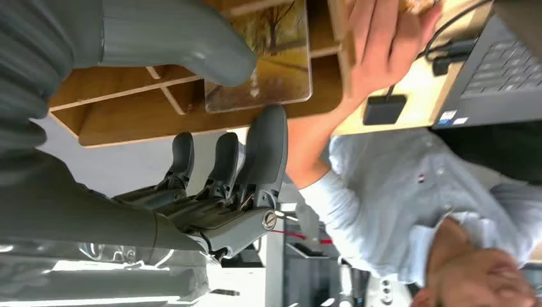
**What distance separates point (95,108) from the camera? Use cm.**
20.5 cm

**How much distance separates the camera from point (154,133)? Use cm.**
17.3 cm

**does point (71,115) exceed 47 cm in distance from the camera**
no

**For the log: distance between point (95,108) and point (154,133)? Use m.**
0.070 m

